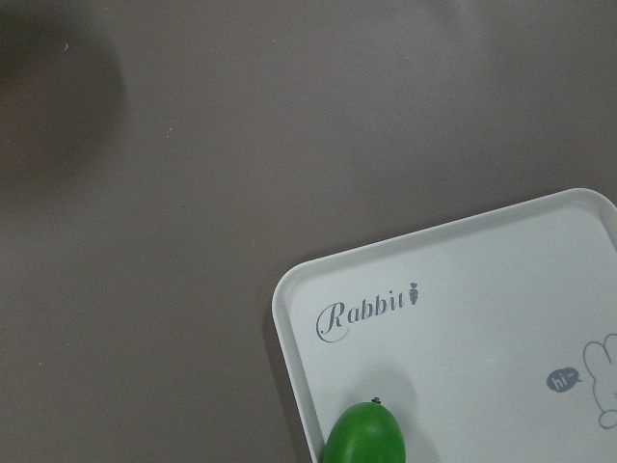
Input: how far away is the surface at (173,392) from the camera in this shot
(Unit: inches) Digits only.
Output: 12.5
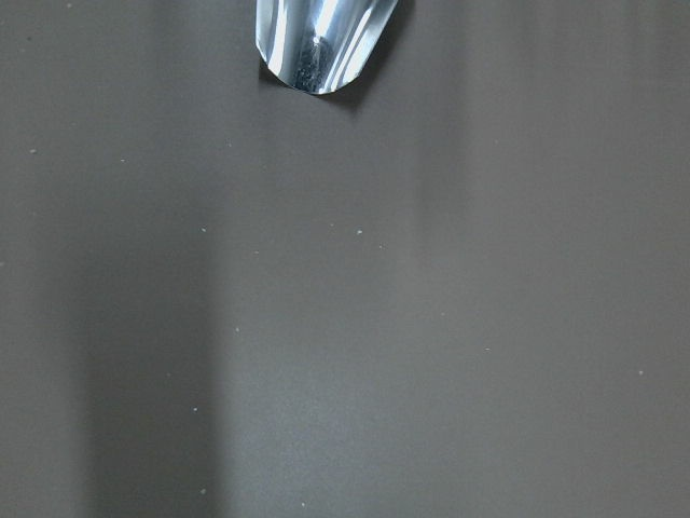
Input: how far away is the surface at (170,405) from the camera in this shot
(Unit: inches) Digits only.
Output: 13.0
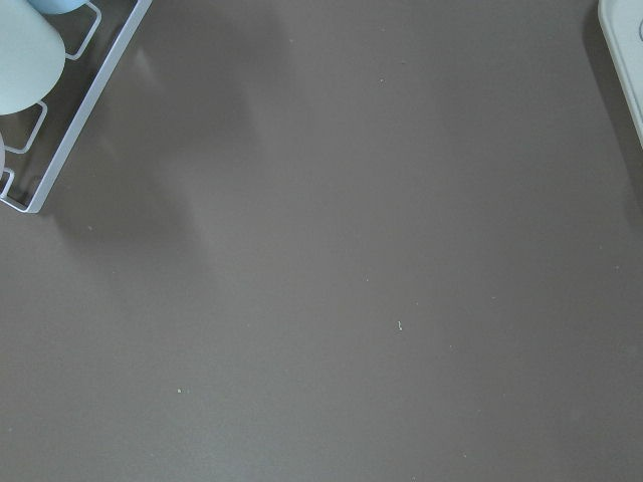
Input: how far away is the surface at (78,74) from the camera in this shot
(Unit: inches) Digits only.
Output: 15.0
